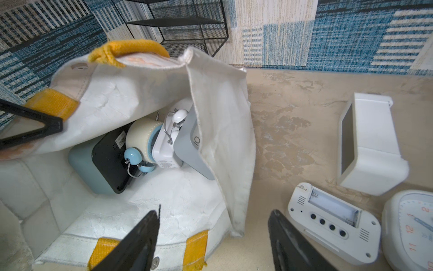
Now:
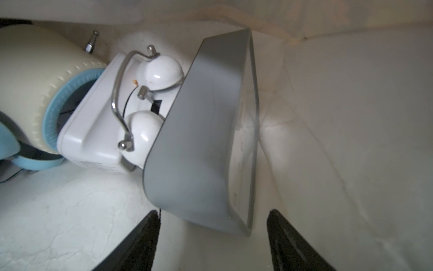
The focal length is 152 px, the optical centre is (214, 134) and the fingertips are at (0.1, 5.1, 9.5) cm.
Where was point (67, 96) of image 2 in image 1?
[152, 137]
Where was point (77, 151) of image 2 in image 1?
[158, 156]
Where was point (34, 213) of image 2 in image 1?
[147, 186]
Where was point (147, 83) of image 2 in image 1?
[175, 121]
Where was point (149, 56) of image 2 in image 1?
[175, 111]
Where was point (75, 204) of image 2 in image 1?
[160, 181]
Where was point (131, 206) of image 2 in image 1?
[181, 179]
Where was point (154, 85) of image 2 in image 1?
[177, 121]
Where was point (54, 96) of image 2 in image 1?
[149, 138]
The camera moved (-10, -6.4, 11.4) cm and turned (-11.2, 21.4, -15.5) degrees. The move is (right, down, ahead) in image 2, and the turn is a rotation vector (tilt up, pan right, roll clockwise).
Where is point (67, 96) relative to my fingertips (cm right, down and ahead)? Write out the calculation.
Match in image 1: (152, 137)
Lens distortion: small, but non-square pixels can throw off triangulation
Depth ≈ 10.0 cm
Right of the camera ≈ -9.6 cm
Down from the camera ≈ -2.3 cm
From the fingertips = (right, down, depth) - fingertips = (-9.6, -2.3, 10.0) - (0.1, 5.1, 9.5) = (-9.7, -7.4, 0.5) cm
Is that point where the fingertips would close? no
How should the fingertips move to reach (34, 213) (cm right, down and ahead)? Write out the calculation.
Match in image 1: (147, 186)
Lens distortion: small
With the camera's turn undone = (147, 186) rotated by (11.2, -21.4, 15.5) degrees = (55, 132)
Parallax in y = 132 - 213 = -81 px
Pixels from centre = 132 - 134 = -2 px
Depth = (focal length × move down - pixels from centre × move ahead) / parallax = (152 × (-6.4) - (-2) × 11.4) / (-81) = (-972.8 - (-22.8)) / (-81) = -950 / (-81) = 11.7 cm
Right of the camera ≈ -13.9 cm
Down from the camera ≈ 5.7 cm
From the fingertips = (right, down, depth) - fingertips = (-13.9, 5.7, 11.7) - (0.1, 5.1, 9.5) = (-14.0, 0.6, 2.2) cm
Is that point where the fingertips would close? no
